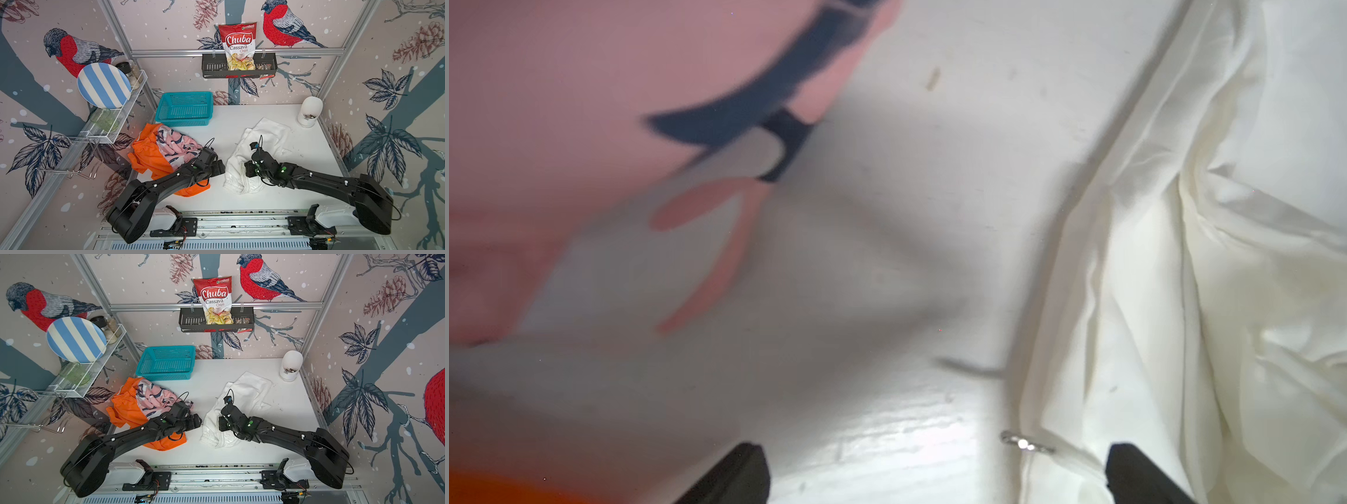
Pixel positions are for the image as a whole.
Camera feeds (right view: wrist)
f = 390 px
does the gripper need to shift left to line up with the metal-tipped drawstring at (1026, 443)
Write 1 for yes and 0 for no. 0
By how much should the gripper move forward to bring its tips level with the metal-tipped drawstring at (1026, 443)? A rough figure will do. 27mm.
